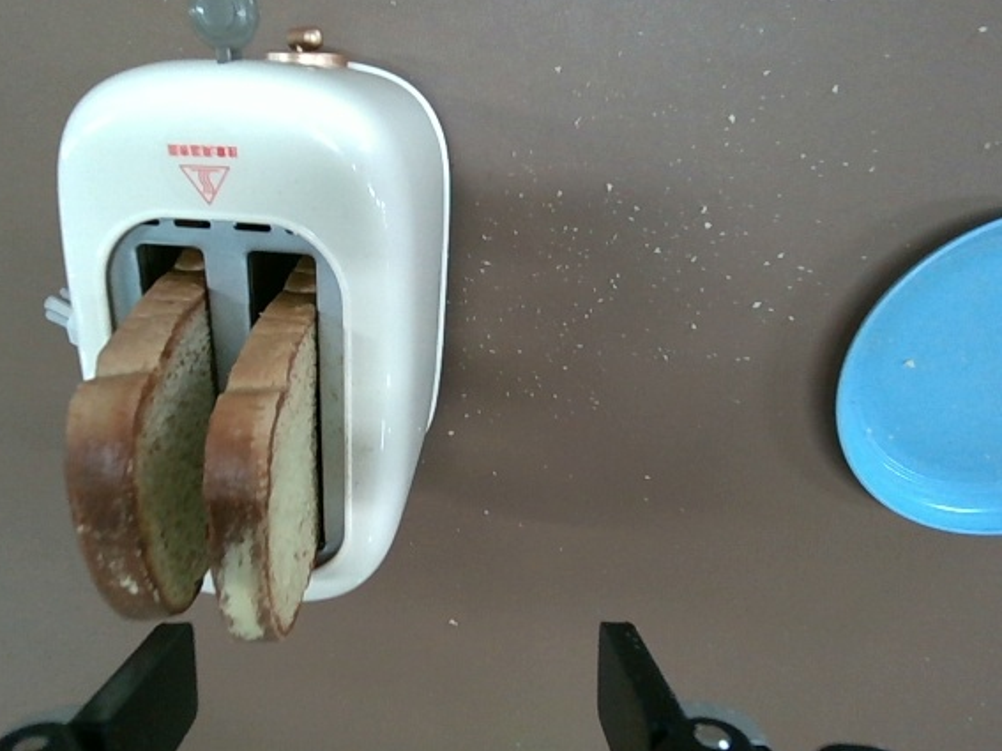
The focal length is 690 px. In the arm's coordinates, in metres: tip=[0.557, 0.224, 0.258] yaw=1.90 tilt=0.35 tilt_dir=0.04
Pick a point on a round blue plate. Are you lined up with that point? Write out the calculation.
Round blue plate: pixel (921, 375)
Spot straight below the gripper: (469, 297)
Error right in the picture ≈ 0.262 m
Error up in the picture ≈ -0.042 m
Picture right, in the arm's axes = (cos(yaw), sin(yaw)) = (cos(1.90), sin(1.90)) = (-0.323, 0.946)
Picture up, in the arm's axes = (-sin(yaw), cos(yaw)) = (-0.946, -0.323)
Move = error right * picture right + error up * picture up = 0.262 * (-0.323, 0.946) + (-0.042) * (-0.946, -0.323) = (-0.045, 0.261) m
New position = tip + move = (0.557, 0.224) + (-0.045, 0.261) = (0.512, 0.485) m
Distance to move = sqrt((-0.045)^2 + 0.261^2) = 0.265 m
Lined up (within 0.02 m)? 0.265 >= 0.02, so no
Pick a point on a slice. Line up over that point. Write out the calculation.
Slice: pixel (140, 416)
Spot straight below the gripper: (469, 297)
Error right in the picture ≈ -0.084 m
Error up in the picture ≈ 0.033 m, ignoring height (the point only appears below the landing spot because of the viewpoint)
Picture right, in the arm's axes = (cos(yaw), sin(yaw)) = (cos(1.90), sin(1.90)) = (-0.323, 0.946)
Picture up, in the arm's axes = (-sin(yaw), cos(yaw)) = (-0.946, -0.323)
Move = error right * picture right + error up * picture up = -0.084 * (-0.323, 0.946) + 0.033 * (-0.946, -0.323) = (-0.004, -0.090) m
New position = tip + move = (0.557, 0.224) + (-0.004, -0.090) = (0.553, 0.134) m
Distance to move = sqrt((-0.004)^2 + (-0.090)^2) = 0.090 m
Lined up already (within 0.02 m)? 0.090 >= 0.02, so no
